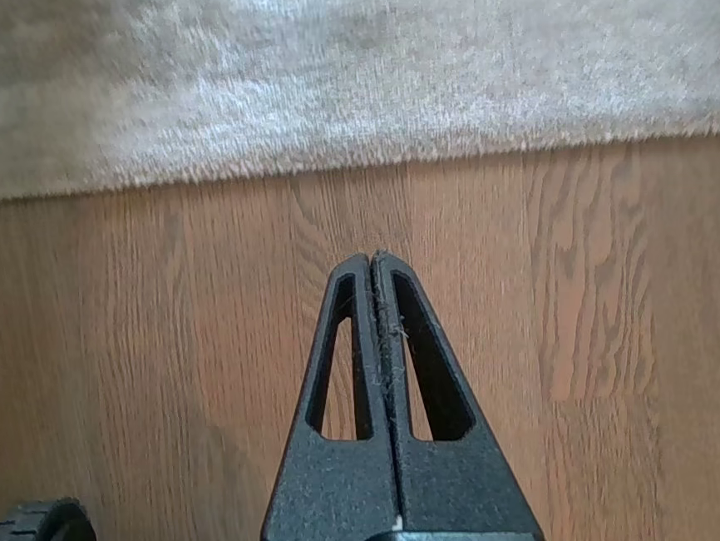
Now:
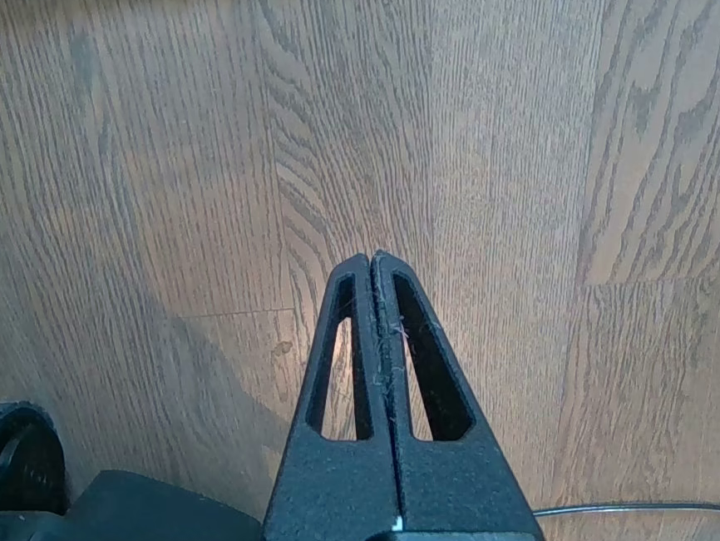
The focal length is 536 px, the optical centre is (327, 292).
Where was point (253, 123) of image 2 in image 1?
[286, 273]
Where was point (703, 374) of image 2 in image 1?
[673, 487]
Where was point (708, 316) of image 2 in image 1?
[661, 430]
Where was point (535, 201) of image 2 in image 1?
[499, 330]
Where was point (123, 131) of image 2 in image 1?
[193, 278]
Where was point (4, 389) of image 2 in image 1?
[57, 494]
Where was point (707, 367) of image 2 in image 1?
[674, 479]
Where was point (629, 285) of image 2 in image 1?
[587, 399]
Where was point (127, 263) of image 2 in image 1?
[181, 378]
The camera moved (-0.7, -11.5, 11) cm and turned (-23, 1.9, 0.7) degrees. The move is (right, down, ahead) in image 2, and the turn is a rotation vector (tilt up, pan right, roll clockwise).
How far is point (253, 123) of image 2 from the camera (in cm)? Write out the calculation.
In image 1: (286, 273)
Lens distortion: small
Without the rotation = (286, 273) rotated by (23, -1.9, -0.7) degrees = (261, 42)
Disparity in y = 42 - 123 = -81 px
Pixels from centre = 42 - 292 = -250 px
Depth = (focal length × move down - pixels from centre × move ahead) / disparity = (536 × (-11.5) - (-250) × 11) / (-81) = (-6164 - (-2750)) / (-81) = -3414 / (-81) = 42.1 cm
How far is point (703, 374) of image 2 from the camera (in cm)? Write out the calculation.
In image 1: (673, 487)
Lens distortion: small
Without the rotation = (673, 487) rotated by (23, -1.9, -0.7) degrees = (631, 259)
Disparity in y = 259 - 374 = -115 px
Pixels from centre = 259 - 292 = -33 px
Depth = (focal length × move down - pixels from centre × move ahead) / disparity = (536 × (-11.5) - (-33) × 11) / (-115) = (-6164 - (-363)) / (-115) = -5801 / (-115) = 50.4 cm
